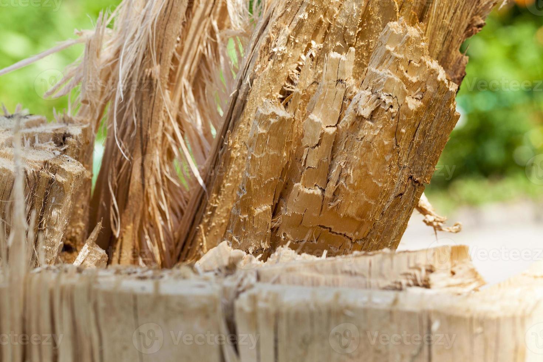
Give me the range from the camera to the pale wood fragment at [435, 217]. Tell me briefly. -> Looking through the camera, the pale wood fragment at [435, 217] is about 58.0 centimeters away.
